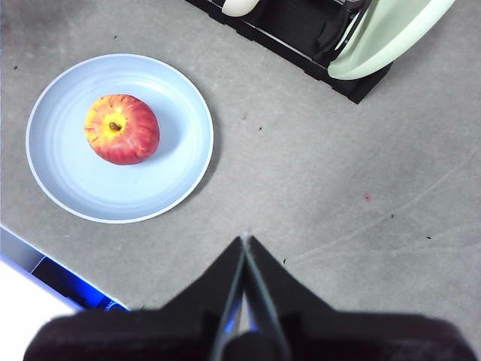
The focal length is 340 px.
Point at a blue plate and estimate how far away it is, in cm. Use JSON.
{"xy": [101, 191], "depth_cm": 38.4}
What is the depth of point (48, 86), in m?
0.392
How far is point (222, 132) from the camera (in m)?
0.424
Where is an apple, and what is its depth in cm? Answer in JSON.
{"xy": [122, 131], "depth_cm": 34.3}
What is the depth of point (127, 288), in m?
0.366
